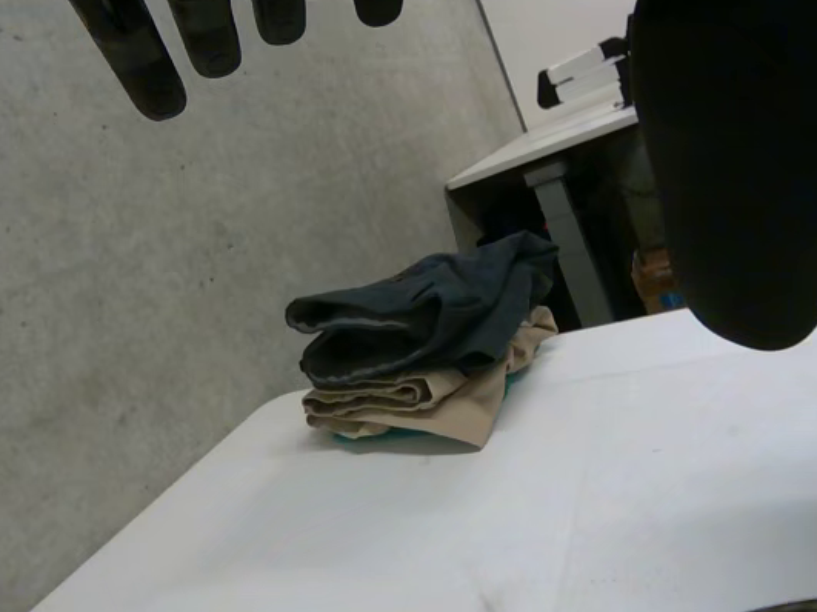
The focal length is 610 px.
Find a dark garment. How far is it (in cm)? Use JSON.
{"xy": [453, 309], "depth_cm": 53.5}
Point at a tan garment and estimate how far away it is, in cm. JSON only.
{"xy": [354, 412], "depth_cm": 61.9}
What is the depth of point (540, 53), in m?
2.524
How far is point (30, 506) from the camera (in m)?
0.624
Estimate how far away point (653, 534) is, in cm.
36.9
